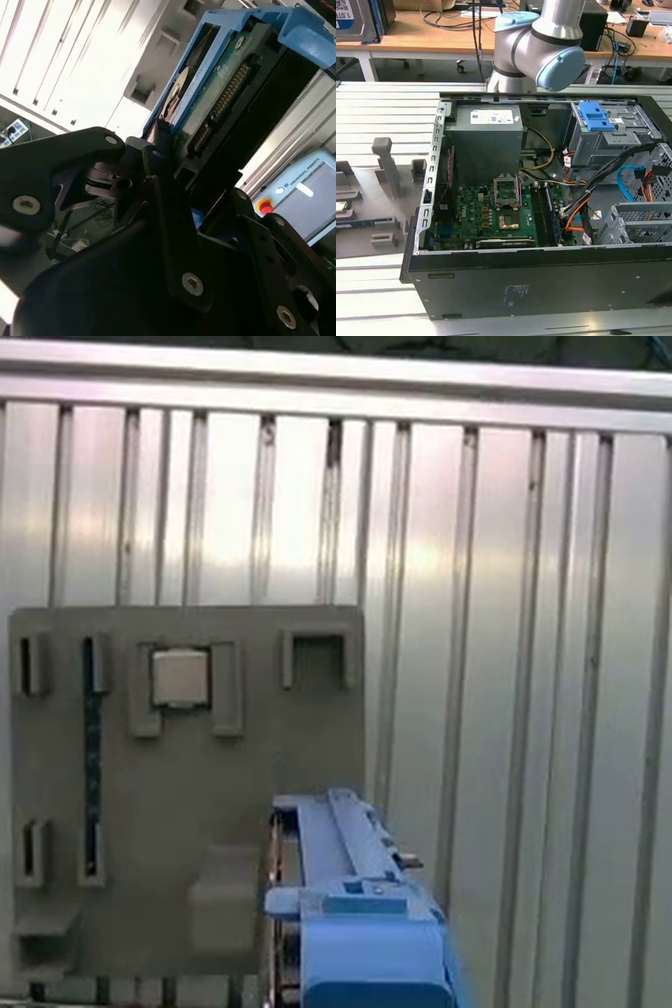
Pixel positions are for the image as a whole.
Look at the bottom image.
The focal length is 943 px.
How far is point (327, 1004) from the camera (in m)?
0.11
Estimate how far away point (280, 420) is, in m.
0.55
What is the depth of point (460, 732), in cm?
56.0
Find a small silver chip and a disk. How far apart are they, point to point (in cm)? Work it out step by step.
Small silver chip: pixel (180, 677), depth ≈ 54.1 cm
Disk: pixel (358, 938), depth ≈ 11.5 cm
Difference in the image plane ≈ 8.1 cm
Depth difference = 54.1 − 11.5 = 42.6 cm
Total distance = √(difference in the image plane² + depth difference²) = √(8.1² + 42.6²) = 43.4 cm
